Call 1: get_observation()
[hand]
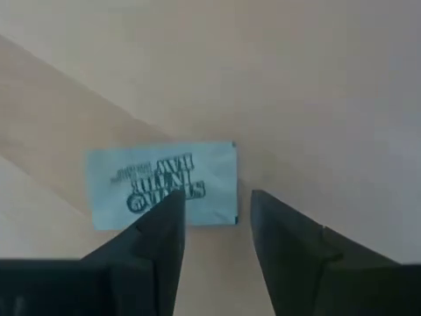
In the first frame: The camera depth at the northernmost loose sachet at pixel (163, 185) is 11.6 cm.
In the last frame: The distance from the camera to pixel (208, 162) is 11.5 cm.
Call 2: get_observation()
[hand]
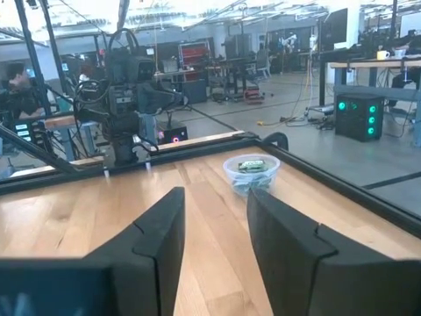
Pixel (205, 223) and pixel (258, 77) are 473.0 cm apart.
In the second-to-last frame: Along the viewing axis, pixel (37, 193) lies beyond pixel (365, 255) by 6.1 cm.
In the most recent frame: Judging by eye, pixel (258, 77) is 488.2 cm from the camera.
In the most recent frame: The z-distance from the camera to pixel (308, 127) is 385.1 cm.
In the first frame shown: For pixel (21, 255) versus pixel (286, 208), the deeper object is pixel (21, 255).
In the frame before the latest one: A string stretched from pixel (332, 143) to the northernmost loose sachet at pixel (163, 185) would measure 6.8 cm.
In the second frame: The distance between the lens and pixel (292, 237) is 7.5 cm.
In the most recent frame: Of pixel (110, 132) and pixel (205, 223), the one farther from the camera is pixel (110, 132).
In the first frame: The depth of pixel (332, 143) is 11.1 cm.
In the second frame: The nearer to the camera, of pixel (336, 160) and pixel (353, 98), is pixel (336, 160).
